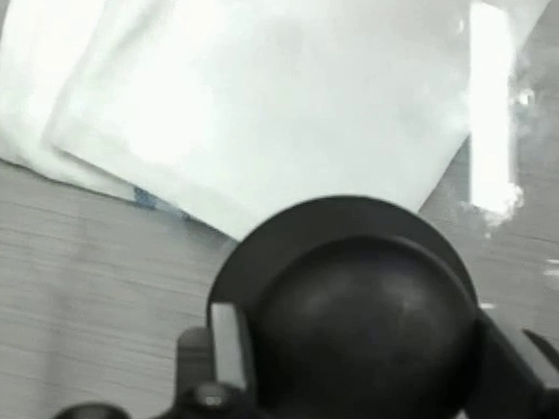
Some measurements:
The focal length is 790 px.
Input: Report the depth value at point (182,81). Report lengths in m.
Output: 0.31 m
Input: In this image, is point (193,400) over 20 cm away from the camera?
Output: No
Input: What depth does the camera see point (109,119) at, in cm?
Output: 31 cm
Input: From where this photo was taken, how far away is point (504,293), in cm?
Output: 33 cm
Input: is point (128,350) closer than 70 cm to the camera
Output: Yes
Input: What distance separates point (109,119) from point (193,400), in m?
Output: 0.21 m
